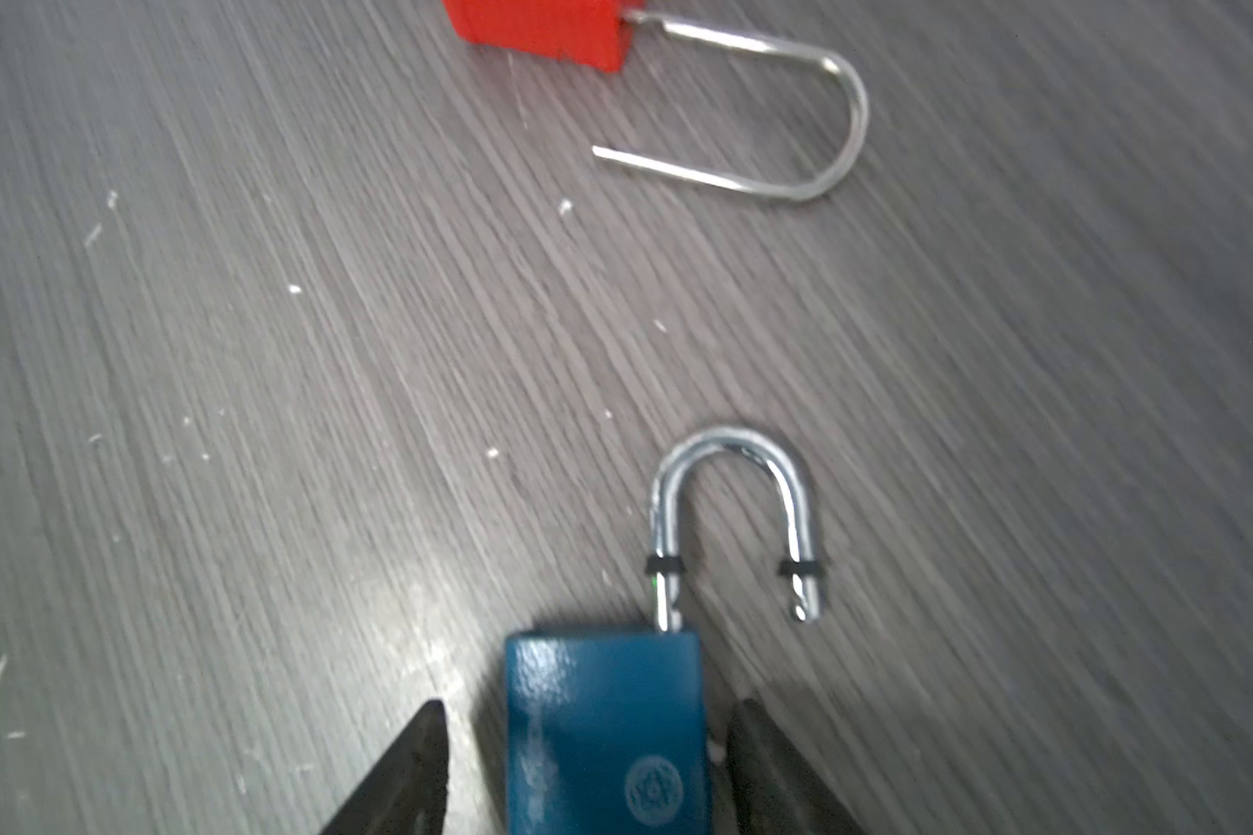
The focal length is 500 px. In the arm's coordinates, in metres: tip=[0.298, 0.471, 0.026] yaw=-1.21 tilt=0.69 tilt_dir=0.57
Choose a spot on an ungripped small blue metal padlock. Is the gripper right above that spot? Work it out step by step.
Ungripped small blue metal padlock: at (607, 737)
Where the gripper would land: (587, 723)
Gap right in the picture ≈ 0.004 m
Gap up in the picture ≈ 0.000 m
Picture right, in the arm's axes = (cos(yaw), sin(yaw)) = (cos(-1.21), sin(-1.21)) = (0.353, -0.936)
Picture up, in the arm's axes = (-sin(yaw), cos(yaw)) = (0.936, 0.353)
Move = gap right × picture right + gap up × picture up = 0.004 × (0.353, -0.936) + 0.000 × (0.936, 0.353) = (0.001, -0.004) m
Target = tip + move = (0.298, 0.471) + (0.001, -0.004) = (0.299, 0.467) m
Distance to move = √(0.001² + (-0.004)²) = 0.004 m
Lined up (within 0.02 m)? 0.004 < 0.02, so yes
